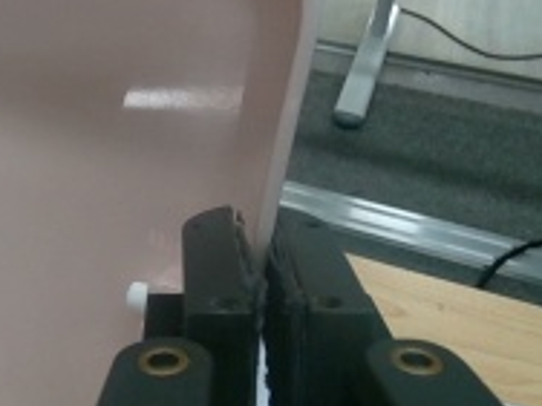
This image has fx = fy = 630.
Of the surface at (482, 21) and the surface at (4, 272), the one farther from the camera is the surface at (482, 21).
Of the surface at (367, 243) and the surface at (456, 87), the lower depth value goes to the surface at (367, 243).
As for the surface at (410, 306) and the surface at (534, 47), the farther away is the surface at (534, 47).
